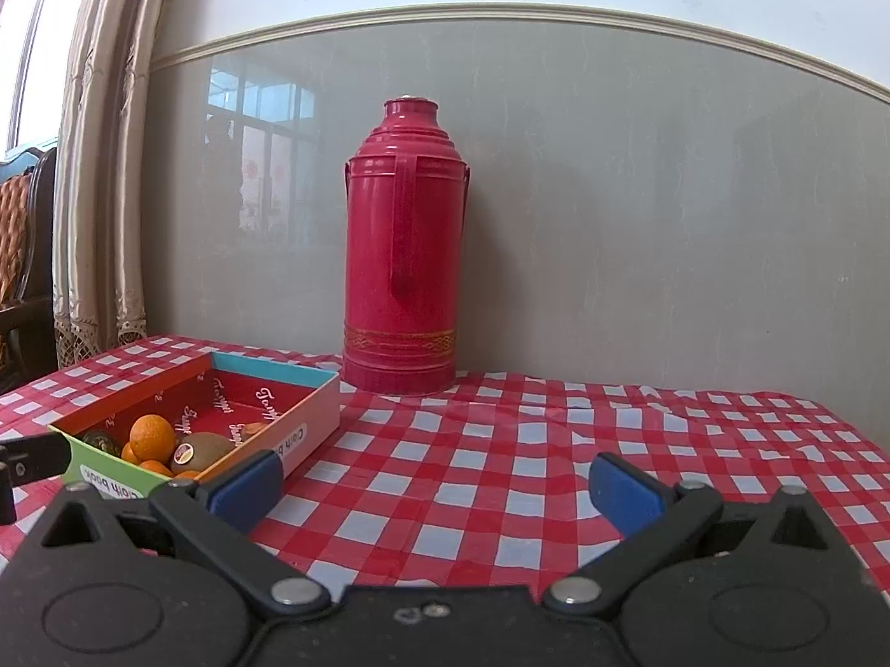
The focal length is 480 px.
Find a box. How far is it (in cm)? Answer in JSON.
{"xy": [218, 393], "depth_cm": 49.4}
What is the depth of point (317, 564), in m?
0.268
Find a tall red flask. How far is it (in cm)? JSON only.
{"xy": [405, 177], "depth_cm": 46.3}
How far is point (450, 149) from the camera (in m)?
0.522
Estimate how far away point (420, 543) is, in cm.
29.8
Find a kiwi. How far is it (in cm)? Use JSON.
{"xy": [200, 450], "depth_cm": 31.1}
